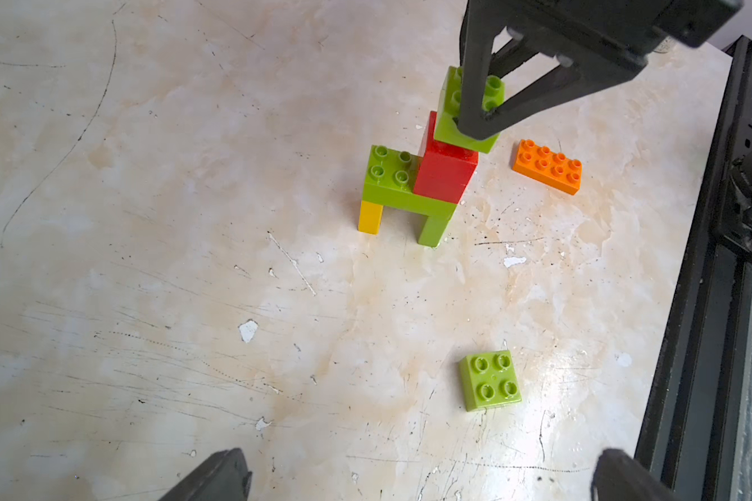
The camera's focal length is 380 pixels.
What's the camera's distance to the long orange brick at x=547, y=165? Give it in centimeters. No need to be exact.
Roughly 35 centimeters from the viewpoint.
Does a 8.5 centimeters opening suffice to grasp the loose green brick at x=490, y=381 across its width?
Yes
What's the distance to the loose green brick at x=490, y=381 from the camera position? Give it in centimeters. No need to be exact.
The loose green brick at x=490, y=381 sits about 24 centimeters away.
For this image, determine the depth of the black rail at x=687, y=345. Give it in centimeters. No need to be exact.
Maybe 31 centimeters.
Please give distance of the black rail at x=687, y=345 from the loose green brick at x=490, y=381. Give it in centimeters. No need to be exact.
Around 19 centimeters.
